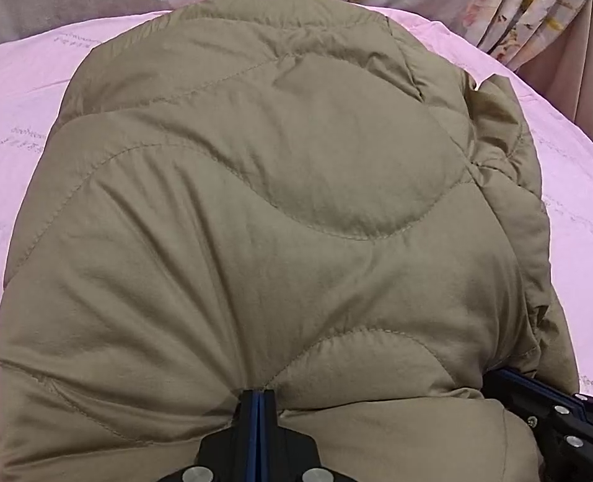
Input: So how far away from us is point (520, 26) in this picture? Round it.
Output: 69 cm.
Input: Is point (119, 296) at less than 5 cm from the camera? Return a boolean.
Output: False
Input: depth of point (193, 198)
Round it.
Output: 11 cm.
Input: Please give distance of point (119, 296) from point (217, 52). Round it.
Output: 11 cm.
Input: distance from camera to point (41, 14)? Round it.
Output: 49 cm.
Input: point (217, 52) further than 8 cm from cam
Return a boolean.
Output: True
